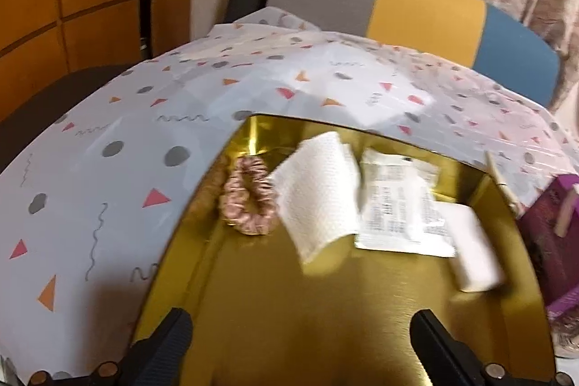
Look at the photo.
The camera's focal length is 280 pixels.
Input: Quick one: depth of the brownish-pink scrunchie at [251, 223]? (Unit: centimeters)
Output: 22.1 centimeters
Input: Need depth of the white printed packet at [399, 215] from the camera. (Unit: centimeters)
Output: 22.2 centimeters
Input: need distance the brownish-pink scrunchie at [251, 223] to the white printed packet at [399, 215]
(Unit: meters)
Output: 0.122 meters
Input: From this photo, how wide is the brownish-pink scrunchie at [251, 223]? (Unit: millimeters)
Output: 47 millimeters
